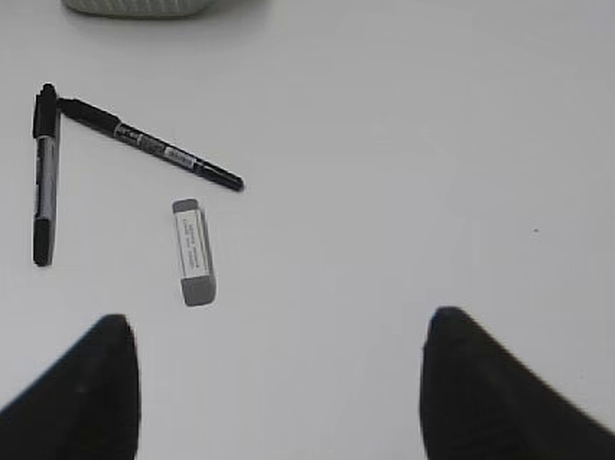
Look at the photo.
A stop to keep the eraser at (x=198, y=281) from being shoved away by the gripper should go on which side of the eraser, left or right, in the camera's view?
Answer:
left
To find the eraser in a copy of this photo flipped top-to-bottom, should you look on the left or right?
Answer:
left
